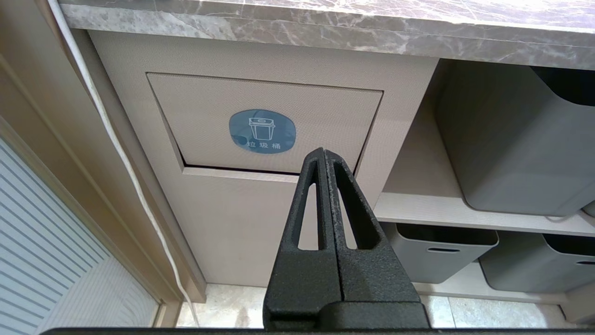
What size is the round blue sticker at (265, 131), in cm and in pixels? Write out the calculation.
Physical size ~ 9.8 cm
Edges: (229, 131), (295, 131)
Size in the image = 295 - 229 = 66 px
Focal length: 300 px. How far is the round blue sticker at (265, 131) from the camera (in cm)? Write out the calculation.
Distance from the camera = focal length * physical size / size in the image = 300 * 9.8 / 66 = 44.5 cm
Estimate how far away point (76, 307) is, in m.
0.481
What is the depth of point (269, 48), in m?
0.335
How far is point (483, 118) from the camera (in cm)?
59.1
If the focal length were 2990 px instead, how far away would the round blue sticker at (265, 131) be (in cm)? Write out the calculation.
Distance from the camera = focal length * physical size / size in the image = 2990 * 9.8 / 66 = 444.0 cm
